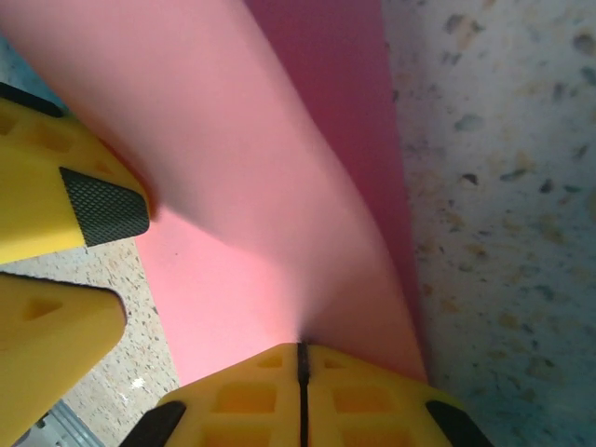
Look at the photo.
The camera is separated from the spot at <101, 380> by 21.2 centimeters.
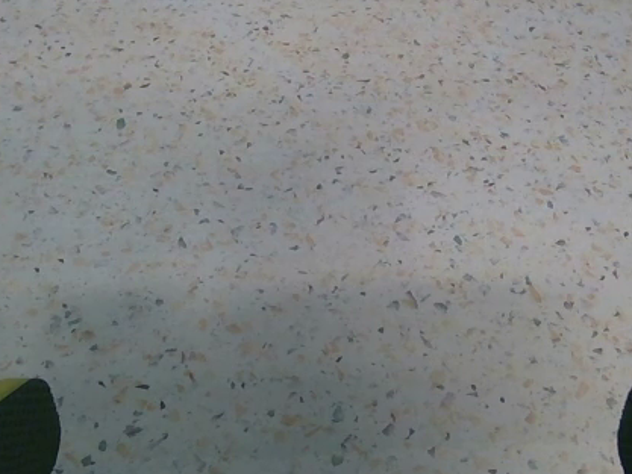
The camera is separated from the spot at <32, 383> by 8.9 centimeters.
